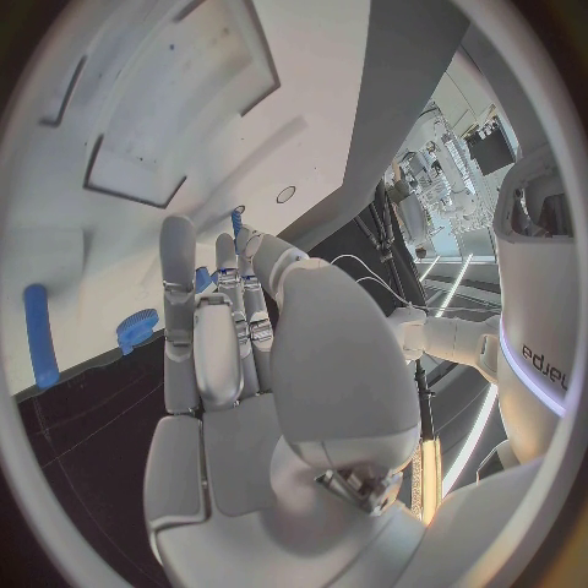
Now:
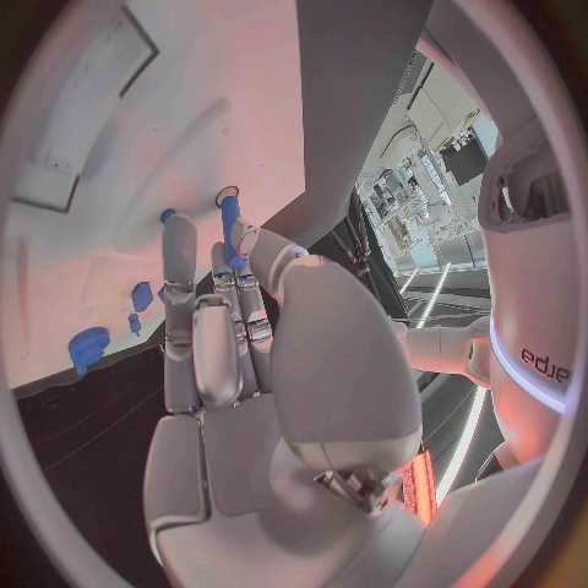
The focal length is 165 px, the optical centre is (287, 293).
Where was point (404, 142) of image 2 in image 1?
[428, 125]
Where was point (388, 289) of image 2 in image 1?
[409, 277]
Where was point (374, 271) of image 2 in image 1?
[396, 257]
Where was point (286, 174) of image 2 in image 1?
[331, 174]
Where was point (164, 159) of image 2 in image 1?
[249, 166]
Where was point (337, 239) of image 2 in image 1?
[362, 225]
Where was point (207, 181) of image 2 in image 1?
[275, 183]
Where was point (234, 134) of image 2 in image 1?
[303, 146]
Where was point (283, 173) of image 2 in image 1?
[329, 173]
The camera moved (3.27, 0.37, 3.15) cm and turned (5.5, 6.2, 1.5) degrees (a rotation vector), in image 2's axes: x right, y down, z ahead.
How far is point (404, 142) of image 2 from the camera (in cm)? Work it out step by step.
Match in image 1: (428, 125)
Lens distortion: too large to triangulate
Depth by eye ≈ 150.6 cm
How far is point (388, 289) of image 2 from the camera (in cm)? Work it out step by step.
Match in image 1: (409, 277)
Lens distortion: too large to triangulate
Depth by eye ≈ 138.6 cm
